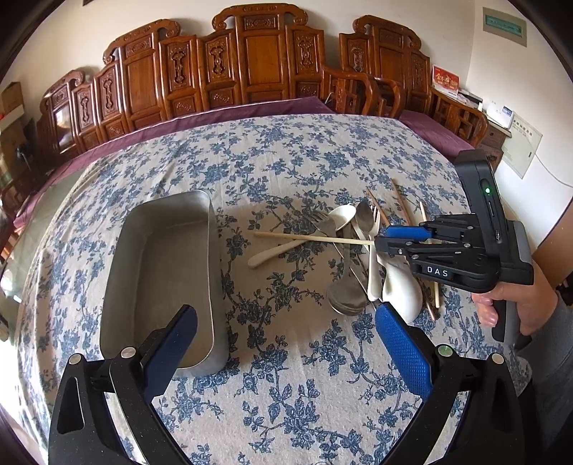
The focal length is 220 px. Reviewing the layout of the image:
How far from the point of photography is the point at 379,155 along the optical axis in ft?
1.39

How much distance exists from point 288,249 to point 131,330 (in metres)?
0.21

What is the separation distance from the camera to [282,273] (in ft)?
0.81

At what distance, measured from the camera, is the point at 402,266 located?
0.811 ft

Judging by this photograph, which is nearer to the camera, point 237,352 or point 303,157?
point 237,352

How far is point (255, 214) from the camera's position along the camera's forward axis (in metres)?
0.30

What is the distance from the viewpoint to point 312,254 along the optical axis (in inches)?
10.31

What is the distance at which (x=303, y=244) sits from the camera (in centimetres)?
27.1

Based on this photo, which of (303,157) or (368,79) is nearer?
(303,157)

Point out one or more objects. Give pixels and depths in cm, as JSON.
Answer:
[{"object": "metal tray", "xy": [161, 268], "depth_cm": 24.5}]

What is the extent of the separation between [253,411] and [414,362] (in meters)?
0.16

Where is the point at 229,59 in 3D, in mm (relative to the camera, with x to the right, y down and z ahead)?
(-302, -982, 839)

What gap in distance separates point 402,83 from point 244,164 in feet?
4.51

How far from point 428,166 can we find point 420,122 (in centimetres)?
77.3

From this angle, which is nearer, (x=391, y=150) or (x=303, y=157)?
(x=303, y=157)

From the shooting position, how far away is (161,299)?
0.718 ft

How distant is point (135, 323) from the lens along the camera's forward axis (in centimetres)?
19.8

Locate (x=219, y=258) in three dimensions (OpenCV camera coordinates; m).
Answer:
(-0.078, 0.017, 0.250)
